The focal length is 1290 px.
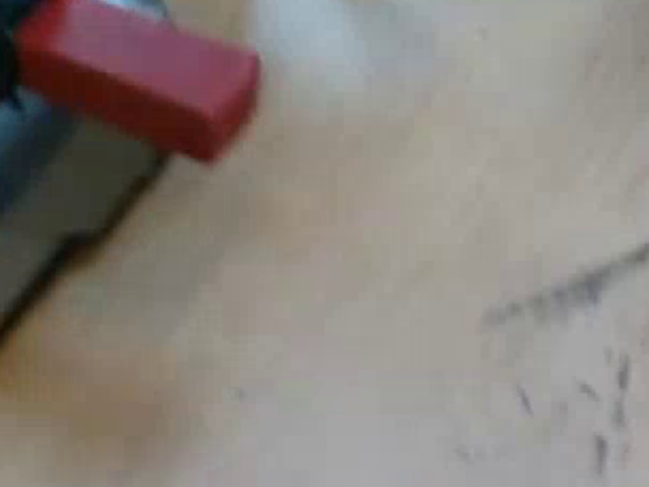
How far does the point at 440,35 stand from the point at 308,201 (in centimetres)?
9.7

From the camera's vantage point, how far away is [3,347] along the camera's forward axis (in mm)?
399

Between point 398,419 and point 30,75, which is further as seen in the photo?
point 398,419

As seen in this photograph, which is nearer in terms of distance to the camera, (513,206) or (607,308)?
(607,308)

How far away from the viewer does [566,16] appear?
0.496 metres

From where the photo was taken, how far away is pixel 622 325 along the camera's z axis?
402 millimetres

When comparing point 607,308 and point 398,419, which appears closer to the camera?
point 398,419

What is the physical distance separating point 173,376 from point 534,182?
0.141 meters

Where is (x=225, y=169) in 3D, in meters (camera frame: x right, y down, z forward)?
(-0.034, -0.025, 0.446)

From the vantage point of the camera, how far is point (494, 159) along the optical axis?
44.8cm

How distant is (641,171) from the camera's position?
444 mm

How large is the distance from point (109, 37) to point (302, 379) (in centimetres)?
15.5

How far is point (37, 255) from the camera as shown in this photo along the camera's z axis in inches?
15.10

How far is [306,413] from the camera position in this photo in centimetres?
38.3

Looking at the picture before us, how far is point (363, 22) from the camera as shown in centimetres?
49.3

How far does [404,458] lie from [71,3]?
0.170 meters

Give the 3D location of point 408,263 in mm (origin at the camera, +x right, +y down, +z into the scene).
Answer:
(27, 7, 419)
